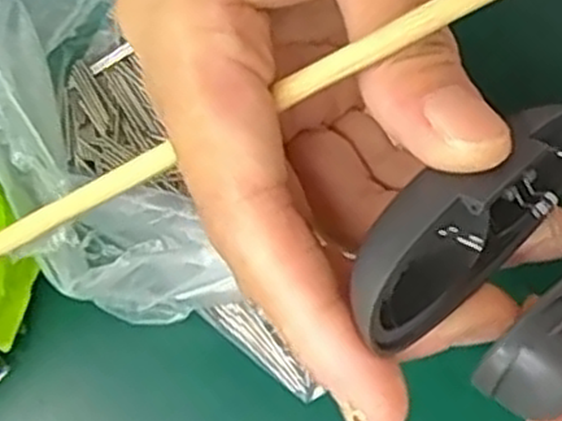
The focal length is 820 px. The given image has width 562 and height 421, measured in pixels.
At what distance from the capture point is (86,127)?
0.853 feet

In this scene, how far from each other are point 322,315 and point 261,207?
0.068 ft

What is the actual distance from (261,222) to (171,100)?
1.08 inches

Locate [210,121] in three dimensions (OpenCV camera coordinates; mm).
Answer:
(-12, -15, 144)

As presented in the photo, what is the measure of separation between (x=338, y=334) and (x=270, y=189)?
0.027 metres

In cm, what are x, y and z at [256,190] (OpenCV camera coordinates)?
(-0.4, -0.4, 14.2)

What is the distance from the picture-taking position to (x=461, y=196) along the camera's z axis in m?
0.137

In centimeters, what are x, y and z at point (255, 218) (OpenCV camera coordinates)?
(-0.4, 0.1, 14.1)

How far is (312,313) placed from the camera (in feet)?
0.454

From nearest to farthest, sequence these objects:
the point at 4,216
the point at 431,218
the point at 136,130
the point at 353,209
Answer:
the point at 431,218
the point at 353,209
the point at 4,216
the point at 136,130

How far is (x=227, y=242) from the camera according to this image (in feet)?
0.468

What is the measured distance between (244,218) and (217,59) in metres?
0.029

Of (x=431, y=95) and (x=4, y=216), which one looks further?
(x=4, y=216)

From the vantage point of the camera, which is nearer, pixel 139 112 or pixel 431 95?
pixel 431 95

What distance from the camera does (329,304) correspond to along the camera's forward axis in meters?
0.140

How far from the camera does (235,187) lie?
0.464 ft

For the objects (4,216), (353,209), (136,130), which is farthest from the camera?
(136,130)

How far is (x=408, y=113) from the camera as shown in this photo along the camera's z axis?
0.144 meters

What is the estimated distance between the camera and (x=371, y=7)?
0.495 feet

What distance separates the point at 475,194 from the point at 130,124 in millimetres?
145

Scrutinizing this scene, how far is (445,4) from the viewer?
142mm

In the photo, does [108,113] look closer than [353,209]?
No
